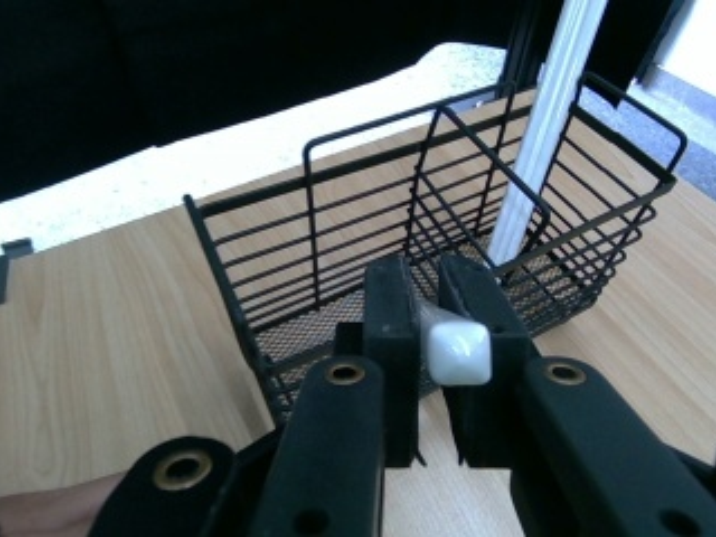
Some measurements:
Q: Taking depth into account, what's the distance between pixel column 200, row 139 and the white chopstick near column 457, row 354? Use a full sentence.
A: The distance of pixel column 200, row 139 from the white chopstick near column 457, row 354 is about 1.488 meters.
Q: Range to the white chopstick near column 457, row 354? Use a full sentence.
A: From the viewpoint of this photo, the white chopstick near column 457, row 354 is 0.074 meters away.
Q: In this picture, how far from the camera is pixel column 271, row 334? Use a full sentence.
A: The image puts pixel column 271, row 334 at a depth of 0.312 meters.
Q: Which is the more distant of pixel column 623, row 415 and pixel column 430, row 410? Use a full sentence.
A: In terms of distance to the camera, between pixel column 623, row 415 and pixel column 430, row 410 the larger belongs to pixel column 430, row 410.
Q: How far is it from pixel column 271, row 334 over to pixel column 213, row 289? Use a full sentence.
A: Pixel column 213, row 289 lies at a distance from pixel column 271, row 334 of about 0.060 meters.
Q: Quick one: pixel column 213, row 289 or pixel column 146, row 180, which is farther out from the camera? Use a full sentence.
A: Looking at pixel column 146, row 180 and pixel column 213, row 289, the one further back is pixel column 146, row 180.
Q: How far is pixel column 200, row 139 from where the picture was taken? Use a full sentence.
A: The scene depth at pixel column 200, row 139 is 1.431 meters.
